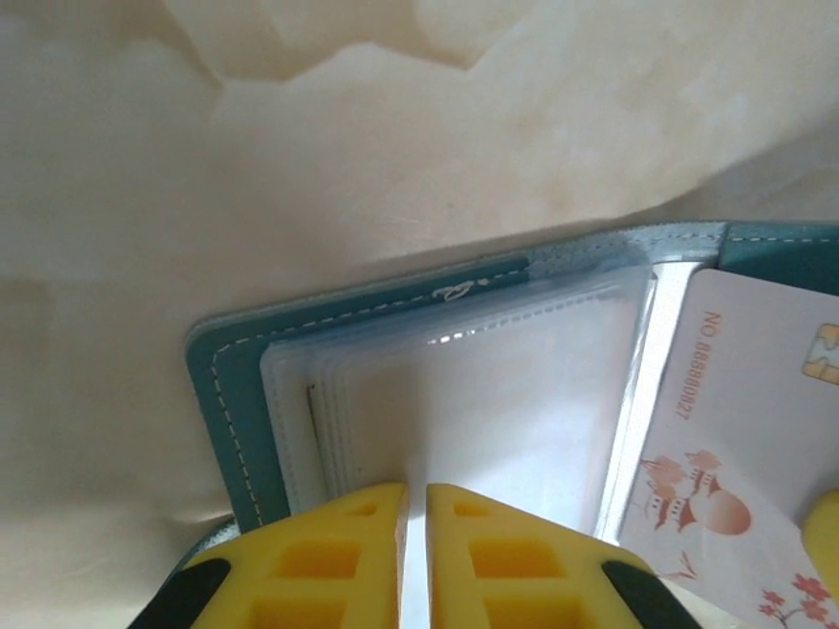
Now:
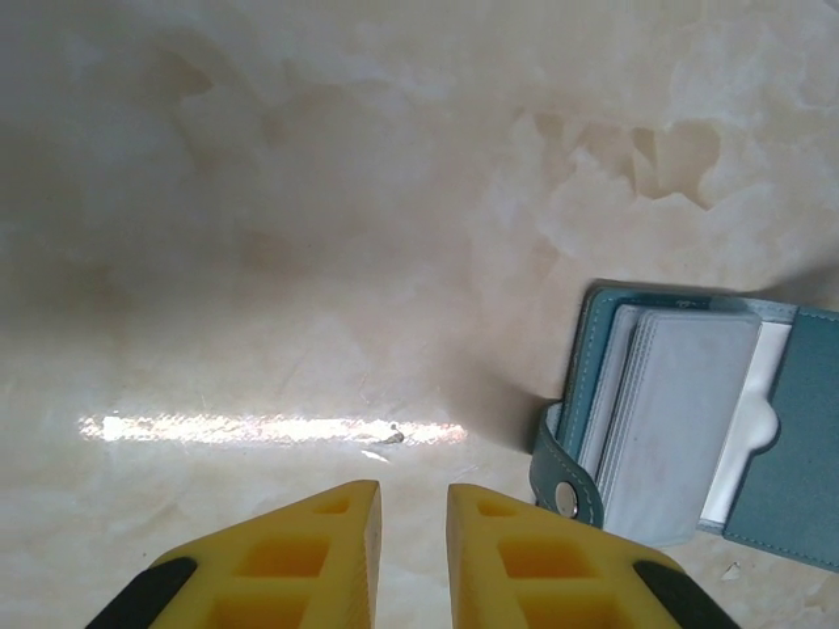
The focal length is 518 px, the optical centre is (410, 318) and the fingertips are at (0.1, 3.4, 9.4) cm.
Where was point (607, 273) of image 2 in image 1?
[235, 283]
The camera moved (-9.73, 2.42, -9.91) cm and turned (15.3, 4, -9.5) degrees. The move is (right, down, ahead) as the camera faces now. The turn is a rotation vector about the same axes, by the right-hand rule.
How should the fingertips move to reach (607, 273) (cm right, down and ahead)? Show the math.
In image 1: (235, 283)
Lens distortion: small
Corrected for the turn = (235, 283) rotated by (-15.3, -4, 9.5) degrees = (188, 390)
Shift in x = 188 - 607 = -419 px
Pixels from centre = 188 - 410 = -222 px
Depth = (focal length * move right - pixels from centre * move ahead) / shift = (518 * (-9.73) - (-222) * (-9.91)) / (-419) = (-5040.14 - 2200.02) / (-419) = -7240.16 / (-419) = 17.3 cm
Right of the camera = (x - centre x) * depth / focal length = (607 - 410) * 17.3 / 518 = 6.6 cm
Down from the camera = (y - centre y) * depth / focal length = (273 - 318) * 17.3 / 518 = -1.5 cm
Offset = (right, down, depth) - fingertips = (6.6, -1.5, 17.3) - (0.1, 3.4, 9.4) = (6.5, -4.9, 7.9) cm
Is that point where the fingertips would close? no
